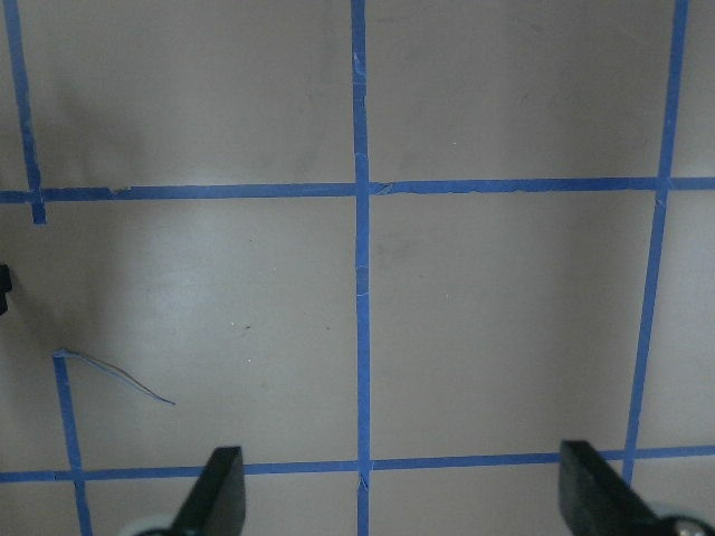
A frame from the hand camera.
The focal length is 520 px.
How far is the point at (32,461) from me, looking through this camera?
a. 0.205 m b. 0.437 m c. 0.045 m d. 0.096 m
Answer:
b.
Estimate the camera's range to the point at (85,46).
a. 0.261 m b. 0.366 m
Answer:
b.
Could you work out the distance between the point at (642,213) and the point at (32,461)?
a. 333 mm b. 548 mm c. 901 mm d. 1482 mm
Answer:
b.
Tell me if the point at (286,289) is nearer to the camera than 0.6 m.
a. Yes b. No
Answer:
a.
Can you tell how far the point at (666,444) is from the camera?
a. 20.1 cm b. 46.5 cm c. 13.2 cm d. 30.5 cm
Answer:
b.
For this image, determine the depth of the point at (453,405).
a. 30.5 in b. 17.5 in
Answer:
b.
